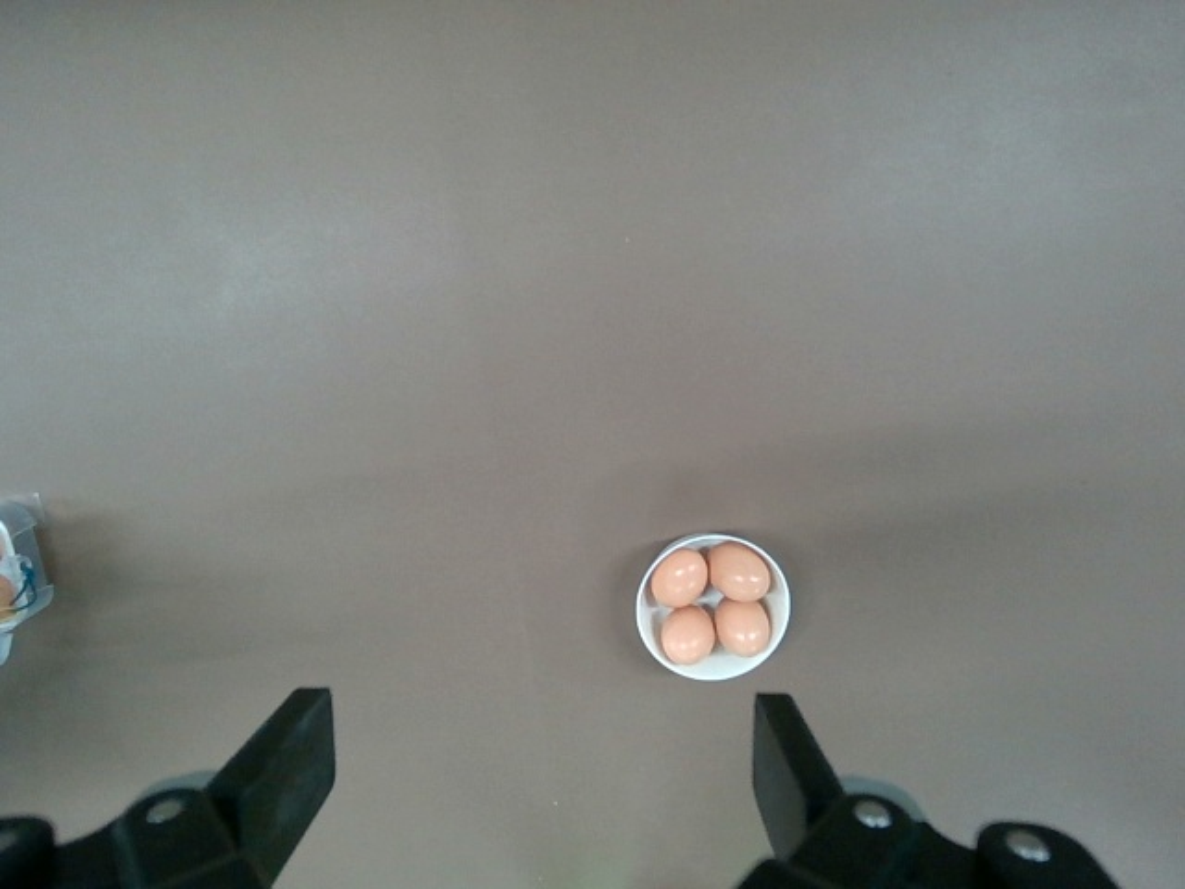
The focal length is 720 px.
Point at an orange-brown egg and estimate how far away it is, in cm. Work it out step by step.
Position in the image: (743, 621)
Edge pixels: (717, 628), (769, 628)
Apparent span = 769 - 717 = 52 px
Physical span ≈ 3.9 cm
Depth = focal length * physical span / apparent span = 720 * 3.9 / 52 = 54.0 cm
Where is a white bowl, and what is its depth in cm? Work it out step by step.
Position in the image: (723, 665)
Edge pixels: (636, 607), (789, 607)
Apparent span = 789 - 636 = 153 px
Physical span ≈ 11.9 cm
Depth = focal length * physical span / apparent span = 720 * 11.9 / 153 = 56.0 cm
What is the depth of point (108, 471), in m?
0.57
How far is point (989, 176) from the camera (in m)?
0.54
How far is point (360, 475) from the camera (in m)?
0.57
